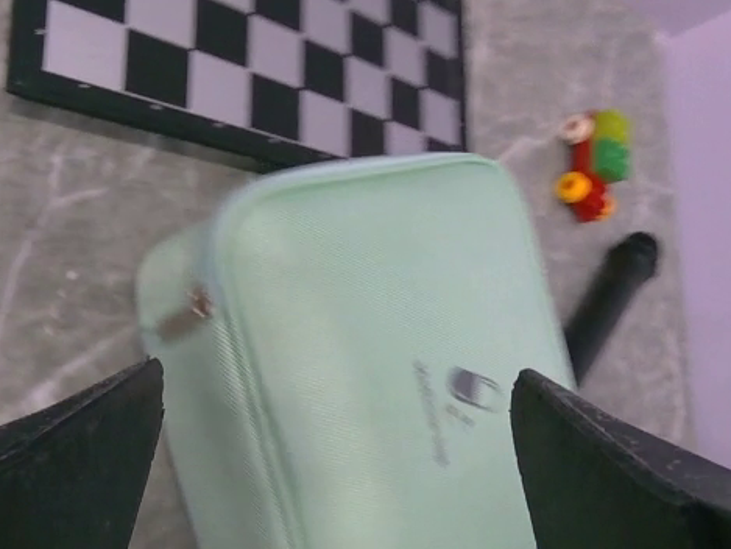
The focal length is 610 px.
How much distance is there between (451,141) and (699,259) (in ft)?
1.563

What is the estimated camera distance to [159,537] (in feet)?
0.978

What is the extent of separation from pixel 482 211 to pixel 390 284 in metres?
0.091

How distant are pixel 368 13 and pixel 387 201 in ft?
0.628

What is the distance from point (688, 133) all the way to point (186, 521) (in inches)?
30.50

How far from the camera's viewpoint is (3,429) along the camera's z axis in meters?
0.098

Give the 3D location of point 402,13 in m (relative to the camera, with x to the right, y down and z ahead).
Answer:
(0.027, -0.190, 0.454)

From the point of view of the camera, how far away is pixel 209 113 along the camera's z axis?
0.338 meters

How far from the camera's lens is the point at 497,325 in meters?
0.347

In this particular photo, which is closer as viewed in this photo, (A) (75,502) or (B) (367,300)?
(A) (75,502)

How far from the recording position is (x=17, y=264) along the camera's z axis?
11.10 inches

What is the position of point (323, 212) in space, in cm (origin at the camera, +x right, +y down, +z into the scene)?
(-1.9, -2.8, 27.9)

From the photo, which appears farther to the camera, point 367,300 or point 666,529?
point 367,300

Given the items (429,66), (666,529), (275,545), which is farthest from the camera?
(429,66)

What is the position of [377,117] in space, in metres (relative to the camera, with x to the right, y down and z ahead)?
(0.008, -0.106, 0.422)

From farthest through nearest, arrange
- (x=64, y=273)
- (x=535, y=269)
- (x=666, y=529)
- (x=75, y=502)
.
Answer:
(x=535, y=269), (x=64, y=273), (x=75, y=502), (x=666, y=529)

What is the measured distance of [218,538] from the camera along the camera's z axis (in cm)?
28.1

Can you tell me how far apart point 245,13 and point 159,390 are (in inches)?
11.11

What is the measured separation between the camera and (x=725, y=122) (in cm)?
76.7

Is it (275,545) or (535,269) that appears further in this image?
(535,269)

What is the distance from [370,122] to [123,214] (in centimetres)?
17.6

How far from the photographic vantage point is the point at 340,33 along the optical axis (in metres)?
0.410

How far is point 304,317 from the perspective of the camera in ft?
0.860
